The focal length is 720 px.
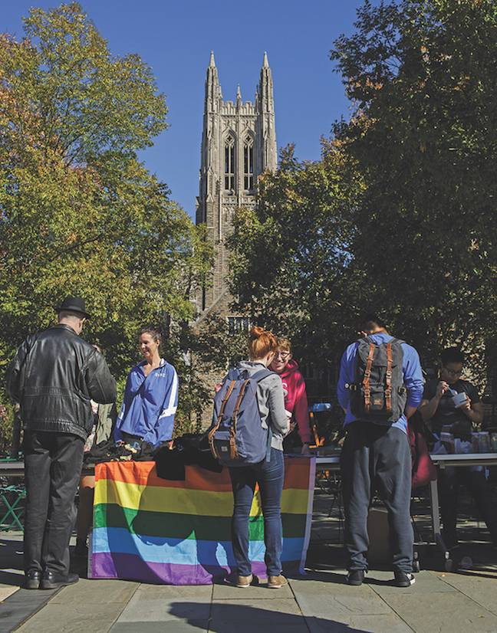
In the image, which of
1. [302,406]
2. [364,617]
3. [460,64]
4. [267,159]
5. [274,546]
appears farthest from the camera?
[267,159]

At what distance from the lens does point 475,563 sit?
6.02 m

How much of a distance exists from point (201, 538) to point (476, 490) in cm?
234

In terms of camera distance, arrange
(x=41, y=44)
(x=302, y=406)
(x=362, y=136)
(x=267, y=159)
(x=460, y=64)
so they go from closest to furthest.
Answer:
(x=302, y=406)
(x=460, y=64)
(x=362, y=136)
(x=41, y=44)
(x=267, y=159)

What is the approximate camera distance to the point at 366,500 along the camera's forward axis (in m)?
5.37

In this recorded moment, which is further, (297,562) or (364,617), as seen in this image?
(297,562)

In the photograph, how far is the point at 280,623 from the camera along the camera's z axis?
4152mm

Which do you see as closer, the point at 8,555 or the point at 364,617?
the point at 364,617

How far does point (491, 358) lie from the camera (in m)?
18.8

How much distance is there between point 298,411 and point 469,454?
1.50m

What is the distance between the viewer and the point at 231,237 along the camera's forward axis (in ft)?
90.9

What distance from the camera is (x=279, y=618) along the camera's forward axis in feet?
14.0

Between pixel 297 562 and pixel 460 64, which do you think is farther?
pixel 460 64

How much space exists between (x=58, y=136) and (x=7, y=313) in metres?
7.31

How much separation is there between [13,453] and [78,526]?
9.00 meters

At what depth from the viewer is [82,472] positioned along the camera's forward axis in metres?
5.98

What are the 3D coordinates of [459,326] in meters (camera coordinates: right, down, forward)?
(5.61, 0.26, 19.25)

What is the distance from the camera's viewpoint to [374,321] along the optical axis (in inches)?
225

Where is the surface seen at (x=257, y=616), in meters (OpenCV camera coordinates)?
(0.05, 1.80, 4.32)

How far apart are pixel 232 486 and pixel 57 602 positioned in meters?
1.50

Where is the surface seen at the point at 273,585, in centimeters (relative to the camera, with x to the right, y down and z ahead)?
(18, 191, 512)

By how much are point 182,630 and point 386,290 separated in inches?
556

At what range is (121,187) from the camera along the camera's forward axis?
22125mm
